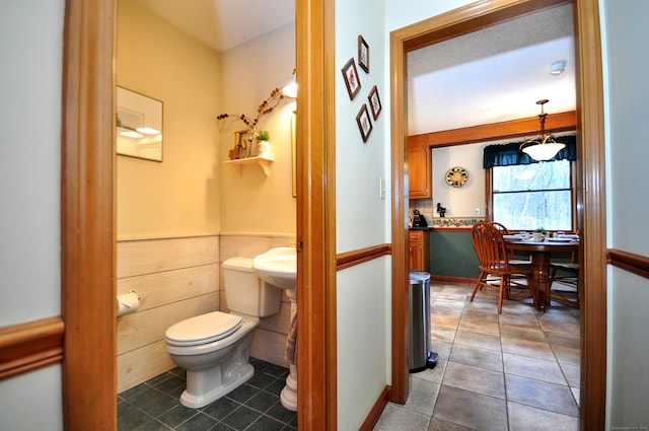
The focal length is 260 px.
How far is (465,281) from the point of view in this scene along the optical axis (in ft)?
14.5

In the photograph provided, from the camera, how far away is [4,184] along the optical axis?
0.35 meters

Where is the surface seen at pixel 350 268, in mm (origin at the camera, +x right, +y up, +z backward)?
(114, -233, -1155)

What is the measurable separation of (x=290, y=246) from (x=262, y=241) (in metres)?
0.30

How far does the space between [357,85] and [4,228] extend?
1223 mm

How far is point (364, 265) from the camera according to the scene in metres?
1.29

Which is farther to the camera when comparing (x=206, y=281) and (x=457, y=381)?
(x=206, y=281)

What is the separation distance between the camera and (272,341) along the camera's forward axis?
200cm

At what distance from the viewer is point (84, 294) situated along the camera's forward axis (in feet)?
1.32

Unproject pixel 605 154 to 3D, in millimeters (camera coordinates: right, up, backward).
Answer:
(1196, 259, -1109)

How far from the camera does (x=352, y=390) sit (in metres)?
1.17

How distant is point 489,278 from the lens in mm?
4535

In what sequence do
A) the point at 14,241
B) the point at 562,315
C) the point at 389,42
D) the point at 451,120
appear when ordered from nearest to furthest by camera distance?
1. the point at 14,241
2. the point at 389,42
3. the point at 562,315
4. the point at 451,120

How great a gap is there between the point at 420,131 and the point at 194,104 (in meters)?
3.60

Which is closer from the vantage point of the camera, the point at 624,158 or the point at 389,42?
the point at 624,158

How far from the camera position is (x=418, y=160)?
15.2ft

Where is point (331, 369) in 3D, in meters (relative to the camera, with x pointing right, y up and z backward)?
(0.03, -0.59, -1.00)

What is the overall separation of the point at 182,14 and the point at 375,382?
2.77m

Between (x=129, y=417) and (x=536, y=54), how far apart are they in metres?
4.10

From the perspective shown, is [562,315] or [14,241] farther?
[562,315]

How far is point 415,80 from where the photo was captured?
2.86 meters

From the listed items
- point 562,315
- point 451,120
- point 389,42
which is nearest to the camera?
point 389,42

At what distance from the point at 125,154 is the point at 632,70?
2.54 metres
